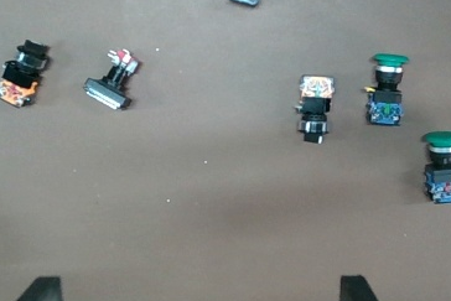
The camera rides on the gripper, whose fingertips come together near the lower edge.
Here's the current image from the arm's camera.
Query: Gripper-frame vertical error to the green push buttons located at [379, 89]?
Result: 4.8 centimetres up.
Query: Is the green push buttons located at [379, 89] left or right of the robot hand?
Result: Right.
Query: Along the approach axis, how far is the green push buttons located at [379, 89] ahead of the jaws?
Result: About 37.9 centimetres.
